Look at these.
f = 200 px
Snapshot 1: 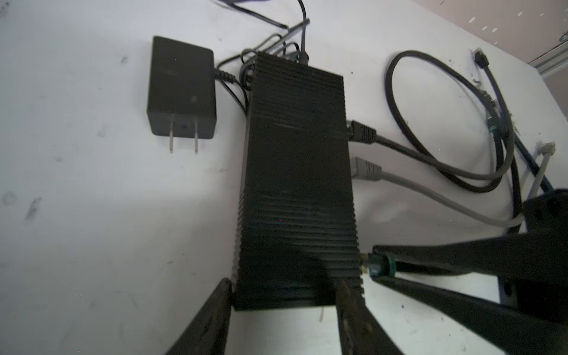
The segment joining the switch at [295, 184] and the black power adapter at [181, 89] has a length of 8.0 cm.
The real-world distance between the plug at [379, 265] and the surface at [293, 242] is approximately 5.9 cm.
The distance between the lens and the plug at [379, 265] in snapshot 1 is 11.8 cm.
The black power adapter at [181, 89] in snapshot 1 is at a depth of 11.0 cm.
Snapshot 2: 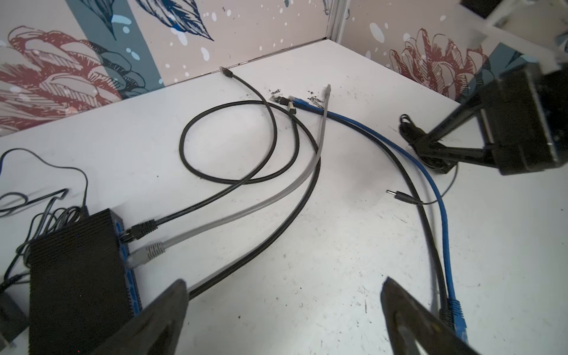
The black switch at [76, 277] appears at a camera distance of 18.0 cm.
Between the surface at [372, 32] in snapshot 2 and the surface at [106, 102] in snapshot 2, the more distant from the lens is the surface at [372, 32] in snapshot 2.
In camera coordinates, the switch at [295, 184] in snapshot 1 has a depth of 11.0 cm.
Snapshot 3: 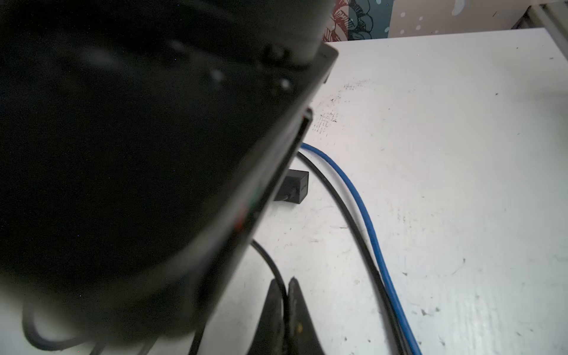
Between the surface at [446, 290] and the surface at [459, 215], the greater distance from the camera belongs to the surface at [459, 215].
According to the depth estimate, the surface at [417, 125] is 25.0 cm from the camera.
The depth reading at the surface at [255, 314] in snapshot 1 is 11.0 cm.
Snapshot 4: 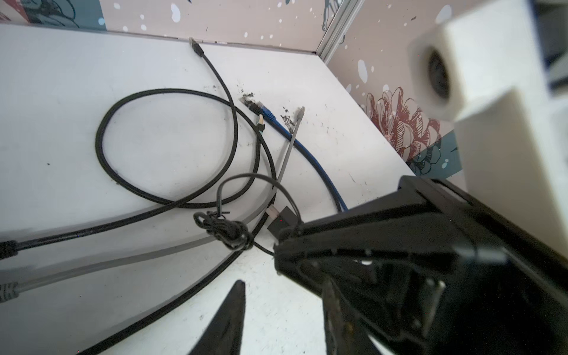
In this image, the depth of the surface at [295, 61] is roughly 54.1 cm.
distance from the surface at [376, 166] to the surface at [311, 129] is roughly 17.0 cm
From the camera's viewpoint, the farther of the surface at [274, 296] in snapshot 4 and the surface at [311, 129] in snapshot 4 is the surface at [311, 129] in snapshot 4.
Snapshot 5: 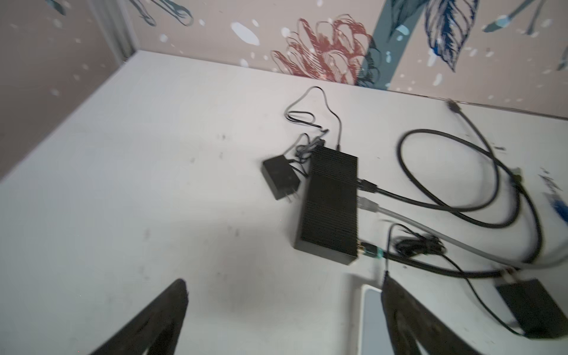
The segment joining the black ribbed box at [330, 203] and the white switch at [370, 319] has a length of 11.8 cm.
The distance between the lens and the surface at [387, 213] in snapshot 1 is 16.9 cm.
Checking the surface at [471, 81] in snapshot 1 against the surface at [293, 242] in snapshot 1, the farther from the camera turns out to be the surface at [471, 81] in snapshot 1.
